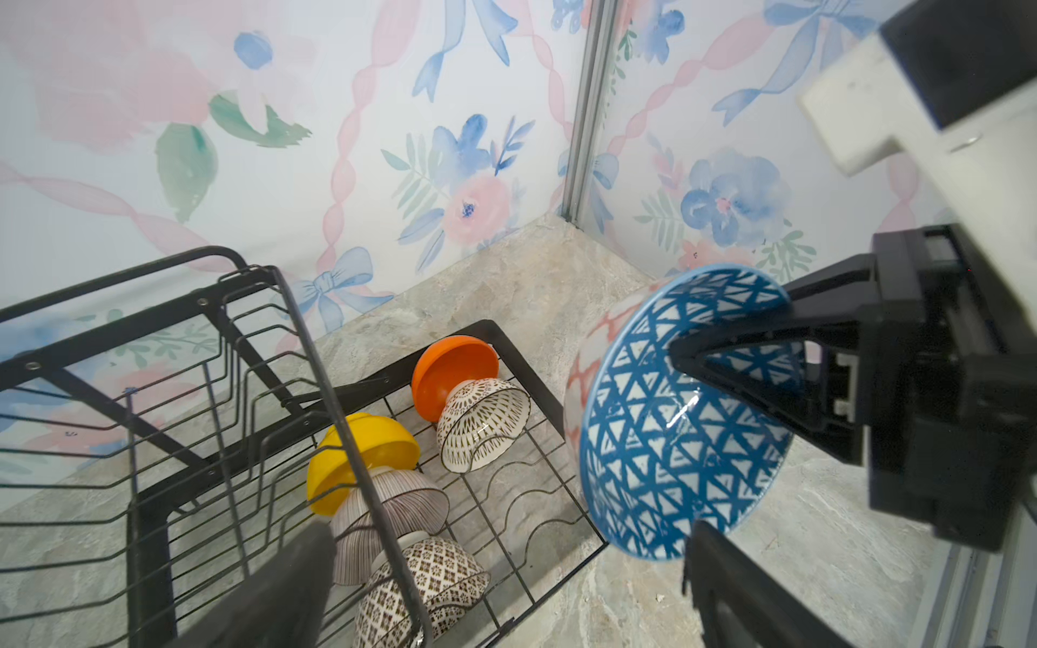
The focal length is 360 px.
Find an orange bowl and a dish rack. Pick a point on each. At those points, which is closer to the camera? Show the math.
Orange bowl: at (459, 358), depth ≈ 42.9 cm
Dish rack: at (131, 541), depth ≈ 32.4 cm
Comparison: 32.4 < 42.9
Answer: dish rack
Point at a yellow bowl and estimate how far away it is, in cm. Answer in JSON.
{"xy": [386, 444], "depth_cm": 35.5}
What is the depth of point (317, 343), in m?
0.54
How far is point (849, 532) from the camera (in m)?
0.41
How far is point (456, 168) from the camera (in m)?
0.56
